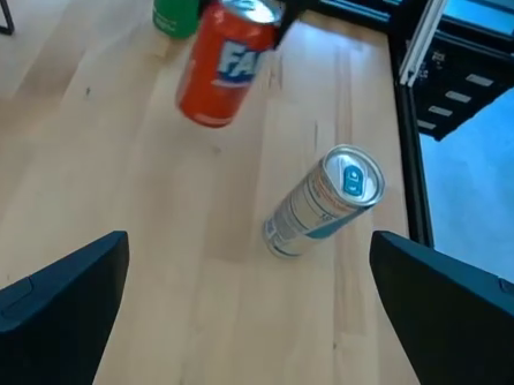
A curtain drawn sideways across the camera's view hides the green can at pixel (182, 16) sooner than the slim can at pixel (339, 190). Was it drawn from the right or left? Left.
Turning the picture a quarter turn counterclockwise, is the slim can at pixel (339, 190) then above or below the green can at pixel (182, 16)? Above.
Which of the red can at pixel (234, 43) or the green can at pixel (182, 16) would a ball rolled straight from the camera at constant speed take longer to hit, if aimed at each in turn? The green can.
